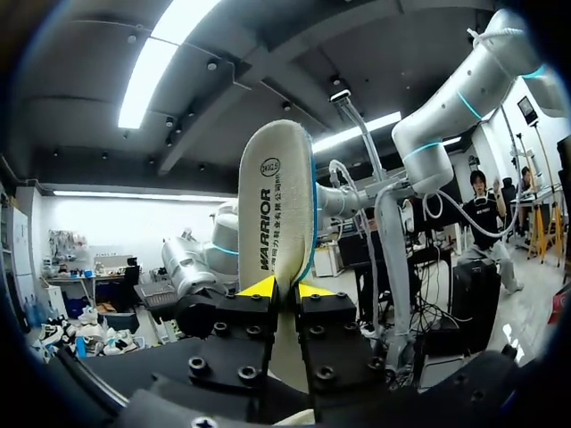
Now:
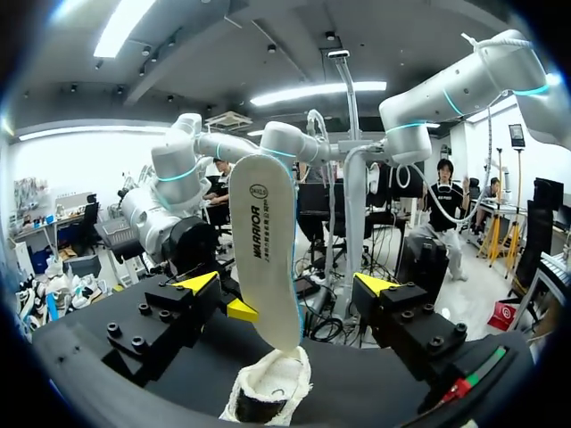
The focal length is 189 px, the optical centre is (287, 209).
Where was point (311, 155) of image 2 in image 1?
[339, 208]
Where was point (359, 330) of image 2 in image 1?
[413, 377]
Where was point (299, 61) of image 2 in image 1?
[315, 113]
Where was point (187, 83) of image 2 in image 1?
[215, 151]
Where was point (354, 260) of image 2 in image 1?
[402, 306]
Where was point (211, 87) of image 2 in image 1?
[238, 154]
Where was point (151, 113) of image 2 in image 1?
[185, 183]
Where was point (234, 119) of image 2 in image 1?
hidden
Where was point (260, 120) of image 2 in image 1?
hidden
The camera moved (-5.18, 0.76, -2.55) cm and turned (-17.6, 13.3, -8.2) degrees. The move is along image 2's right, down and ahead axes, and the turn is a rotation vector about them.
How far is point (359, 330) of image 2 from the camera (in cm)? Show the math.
In image 1: (413, 377)
Lens distortion: too large to triangulate
Depth by eye ≈ 92.6 cm
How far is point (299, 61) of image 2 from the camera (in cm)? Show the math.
In image 1: (315, 113)
Lens distortion: too large to triangulate
Depth by eye ≈ 281.1 cm
